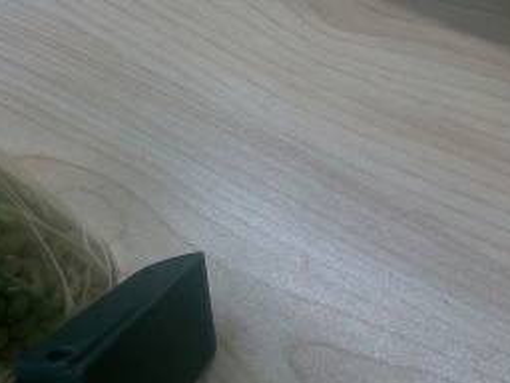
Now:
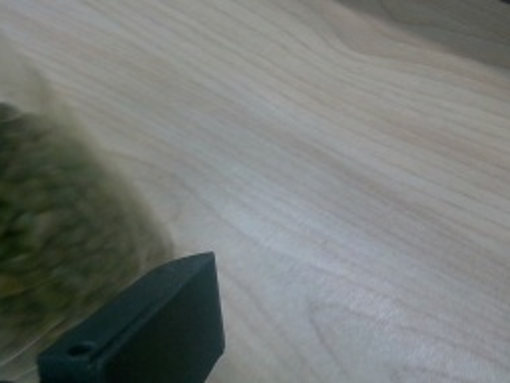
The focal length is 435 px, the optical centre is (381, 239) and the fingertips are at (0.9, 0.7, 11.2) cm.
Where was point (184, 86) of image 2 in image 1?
[131, 73]
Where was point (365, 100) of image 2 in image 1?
[349, 86]
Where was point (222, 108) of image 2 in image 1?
[177, 99]
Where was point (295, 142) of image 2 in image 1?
[267, 139]
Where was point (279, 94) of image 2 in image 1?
[247, 81]
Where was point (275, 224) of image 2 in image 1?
[244, 241]
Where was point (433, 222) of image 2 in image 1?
[436, 233]
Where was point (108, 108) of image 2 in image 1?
[38, 102]
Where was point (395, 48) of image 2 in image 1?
[382, 24]
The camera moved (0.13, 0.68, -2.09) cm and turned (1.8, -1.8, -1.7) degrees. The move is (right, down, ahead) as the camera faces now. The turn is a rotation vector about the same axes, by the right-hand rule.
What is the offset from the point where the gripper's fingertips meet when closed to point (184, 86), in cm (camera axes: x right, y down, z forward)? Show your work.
Match in image 1: (131, 73)
Lens distortion: small
Without the rotation = (131, 73) rotated by (-1.8, 1.8, 1.7) degrees = (156, 84)
Parallax in x = 156 - 184 = -28 px
Pixels from centre = 156 - 381 = -225 px
Depth = (focal length · move right - pixels from centre · move ahead) / parallax = (435 · 0.13 - (-225) · (-2.09)) / (-28) = (56.55 - 470.25) / (-28) = -413.7 / (-28) = 14.8 cm
Right of the camera = (x - centre x) · depth / focal length = (184 - 381) · 14.8 / 435 = -6.7 cm
Down from the camera = (y - centre y) · depth / focal length = (86 - 239) · 14.8 / 435 = -5.2 cm
From the fingertips = (right, down, depth) - fingertips = (-6.7, -5.2, 14.8) - (0.9, 0.7, 11.2) = (-7.6, -5.9, 3.6) cm
Is that point where the fingertips would close? no
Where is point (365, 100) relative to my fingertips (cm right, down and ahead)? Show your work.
Match in image 1: (349, 86)
Lens distortion: small
Without the rotation = (349, 86) rotated by (-1.8, 1.8, 1.7) degrees = (367, 101)
Parallax in x = 367 - 365 = 2 px, too small to triangulate
Estimated depth ≈ 14.2 cm
Right of the camera = (x - centre x) · depth / focal length = (365 - 381) · 14.2 / 435 = -0.5 cm
Down from the camera = (y - centre y) · depth / focal length = (100 - 239) · 14.2 / 435 = -4.5 cm
From the fingertips = (right, down, depth) - fingertips = (-0.5, -4.5, 14.2) - (0.9, 0.7, 11.2) = (-1.4, -5.2, 3.0) cm
Is that point where the fingertips would close? no
